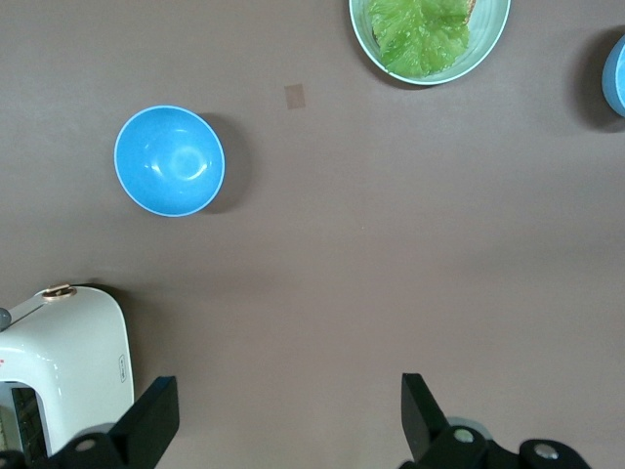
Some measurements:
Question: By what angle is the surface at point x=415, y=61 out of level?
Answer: 10 deg

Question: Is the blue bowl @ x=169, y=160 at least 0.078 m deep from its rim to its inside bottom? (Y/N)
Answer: N

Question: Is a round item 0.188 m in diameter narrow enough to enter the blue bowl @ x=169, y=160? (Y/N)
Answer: N

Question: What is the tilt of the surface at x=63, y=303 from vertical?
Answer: 0 deg

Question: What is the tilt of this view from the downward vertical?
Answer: 13 deg

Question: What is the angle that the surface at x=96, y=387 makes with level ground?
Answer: 87 deg

